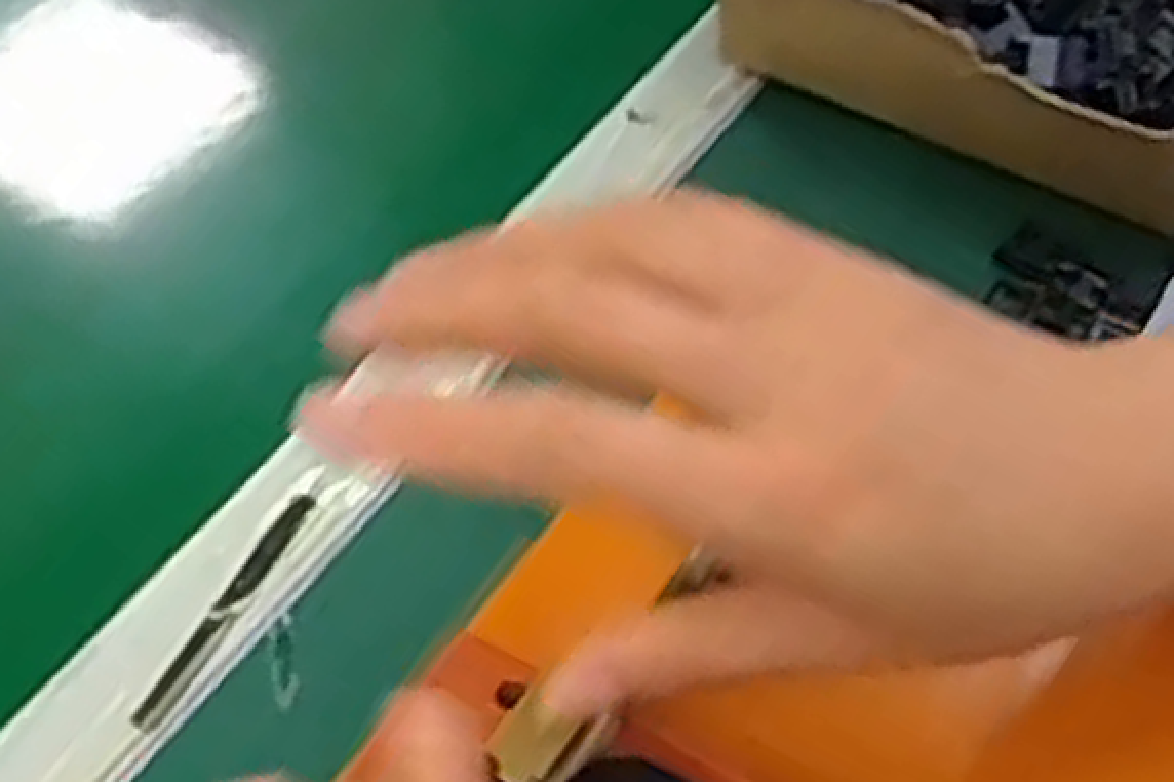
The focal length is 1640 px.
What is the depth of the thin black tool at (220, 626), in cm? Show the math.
Edge pixels: (311, 492), (139, 730)
True span across the line of sight ≈ 9.0 cm
Span in pixels = √((311 - 139)² + (730 - 492)²) = 294 px
Distance from the camera = focal length · true span / span in pixels = 1640 · 9.0 / 294 = 50.2 cm
